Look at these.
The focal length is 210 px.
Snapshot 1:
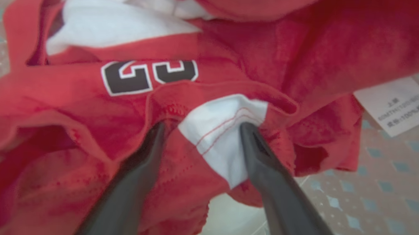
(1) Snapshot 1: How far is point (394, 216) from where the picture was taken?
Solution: 87mm
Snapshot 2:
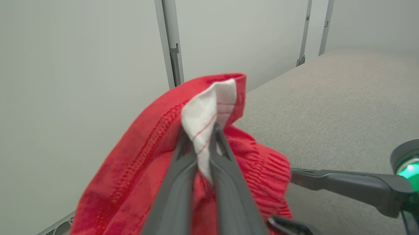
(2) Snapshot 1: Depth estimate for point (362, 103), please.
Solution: 114mm
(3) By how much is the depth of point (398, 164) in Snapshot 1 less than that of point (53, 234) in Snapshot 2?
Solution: 561mm
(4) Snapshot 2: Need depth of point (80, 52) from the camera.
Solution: 521mm
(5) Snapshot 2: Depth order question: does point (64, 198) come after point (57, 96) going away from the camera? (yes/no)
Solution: Yes
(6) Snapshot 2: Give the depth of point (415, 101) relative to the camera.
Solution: 526mm
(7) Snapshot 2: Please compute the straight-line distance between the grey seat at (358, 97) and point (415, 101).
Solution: 144mm
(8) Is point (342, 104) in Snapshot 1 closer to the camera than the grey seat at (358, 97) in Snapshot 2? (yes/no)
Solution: Yes
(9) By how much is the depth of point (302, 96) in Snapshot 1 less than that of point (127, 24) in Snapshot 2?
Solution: 482mm
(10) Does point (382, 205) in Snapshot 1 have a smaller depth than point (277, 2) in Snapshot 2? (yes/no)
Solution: Yes
